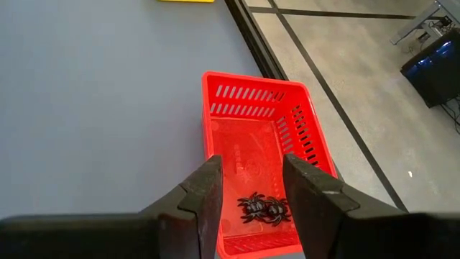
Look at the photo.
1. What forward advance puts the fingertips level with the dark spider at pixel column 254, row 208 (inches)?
Close to 3.3 in.
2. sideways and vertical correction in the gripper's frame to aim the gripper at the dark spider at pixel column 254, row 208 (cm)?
The in-plane displacement from the gripper axis to the dark spider at pixel column 254, row 208 amounts to 1.2 cm to the right and 9.1 cm down.
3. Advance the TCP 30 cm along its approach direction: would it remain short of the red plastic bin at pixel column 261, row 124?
no
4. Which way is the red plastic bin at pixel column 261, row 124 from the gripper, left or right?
Should be right.
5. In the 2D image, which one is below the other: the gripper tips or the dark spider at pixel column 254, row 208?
In the 2D image, the dark spider at pixel column 254, row 208 is below the gripper tips.
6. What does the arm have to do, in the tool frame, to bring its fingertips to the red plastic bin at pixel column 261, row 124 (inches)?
You'd move 1.0 in to the right, 1.4 in down and 6.3 in forward.
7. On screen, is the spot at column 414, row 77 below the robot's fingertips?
No.
